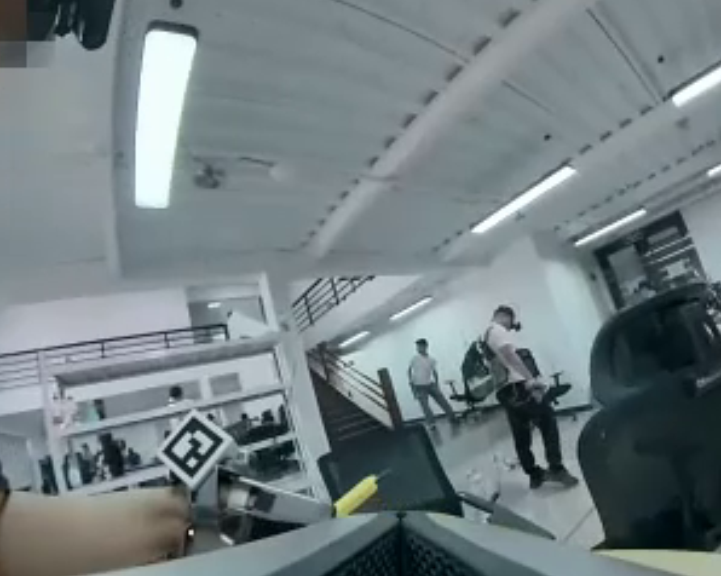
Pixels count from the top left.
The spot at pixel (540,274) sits 4.45 m from the camera.
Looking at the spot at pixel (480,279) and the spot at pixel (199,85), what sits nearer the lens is the spot at pixel (199,85).
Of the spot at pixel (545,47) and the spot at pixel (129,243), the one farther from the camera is the spot at pixel (129,243).
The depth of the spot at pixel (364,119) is 2.42 m.
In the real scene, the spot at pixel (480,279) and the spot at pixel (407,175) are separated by 2.58 m, point to point.
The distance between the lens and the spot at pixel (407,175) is 2.98 m.
